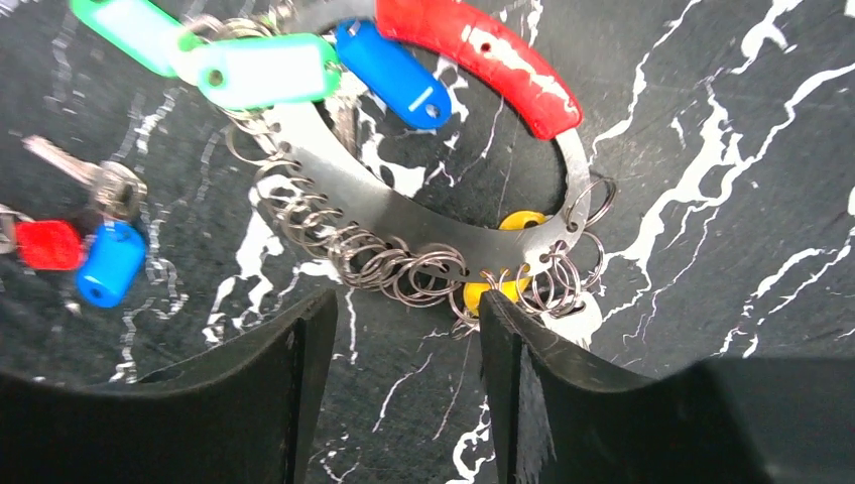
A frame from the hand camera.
If x-coordinates increased from the right edge toward the left edge, would the red grip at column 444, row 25 have a higher x-coordinate than the green tag at column 259, row 71?
A) no
B) yes
-> A
If the red tag at column 48, row 239 and the green tag at column 259, row 71 swapped places, which way would the red tag at column 48, row 239 have to move across the image, left or right?
A) right
B) left
-> A
Suppose a caption reads 'the red grip appears on the right side of the red tag at column 48, row 239'. Is the caption in error?
A) no
B) yes
-> A
